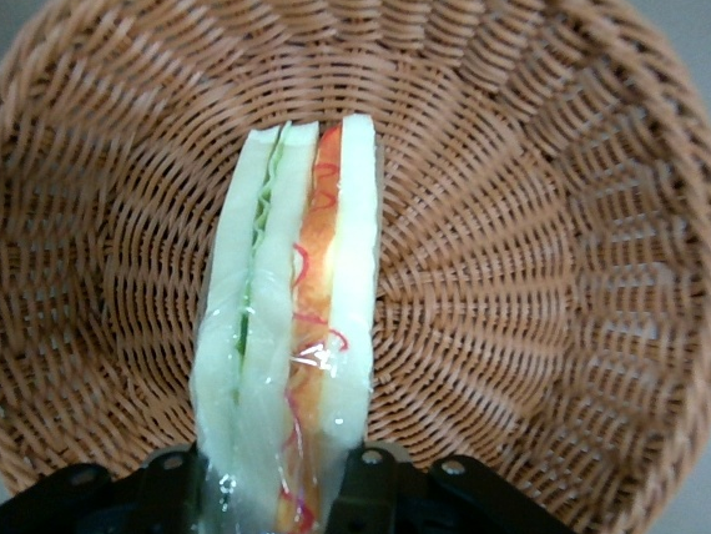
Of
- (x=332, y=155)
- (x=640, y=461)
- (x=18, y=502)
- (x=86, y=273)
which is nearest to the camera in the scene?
(x=18, y=502)

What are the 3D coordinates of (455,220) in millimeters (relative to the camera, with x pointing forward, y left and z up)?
(206, -43, 20)

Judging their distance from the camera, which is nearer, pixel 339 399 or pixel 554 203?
pixel 339 399

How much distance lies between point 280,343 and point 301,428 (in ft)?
0.075

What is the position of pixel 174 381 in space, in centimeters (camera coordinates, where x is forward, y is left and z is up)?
(22.3, 8.5, -5.3)

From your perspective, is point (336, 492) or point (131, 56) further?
point (131, 56)

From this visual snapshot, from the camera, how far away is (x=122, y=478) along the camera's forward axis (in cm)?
12.2

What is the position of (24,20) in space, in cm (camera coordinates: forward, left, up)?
(21.1, 14.7, 10.9)

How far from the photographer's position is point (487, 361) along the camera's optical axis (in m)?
0.216

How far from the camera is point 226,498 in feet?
0.379

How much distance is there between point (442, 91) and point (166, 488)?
0.567 ft

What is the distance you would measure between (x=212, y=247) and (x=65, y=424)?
0.113m

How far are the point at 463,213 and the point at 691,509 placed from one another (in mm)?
200

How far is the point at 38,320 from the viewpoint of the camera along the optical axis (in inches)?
7.74

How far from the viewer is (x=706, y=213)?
0.166 m

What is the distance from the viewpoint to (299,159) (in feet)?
0.548

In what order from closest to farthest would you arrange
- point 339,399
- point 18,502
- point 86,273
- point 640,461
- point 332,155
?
point 18,502
point 339,399
point 332,155
point 640,461
point 86,273

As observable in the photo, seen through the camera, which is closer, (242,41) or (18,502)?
(18,502)

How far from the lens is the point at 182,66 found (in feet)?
0.629

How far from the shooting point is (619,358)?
20.0 centimetres

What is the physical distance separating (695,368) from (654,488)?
48 mm

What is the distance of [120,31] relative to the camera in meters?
0.169

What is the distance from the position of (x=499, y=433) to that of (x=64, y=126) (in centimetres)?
22.5
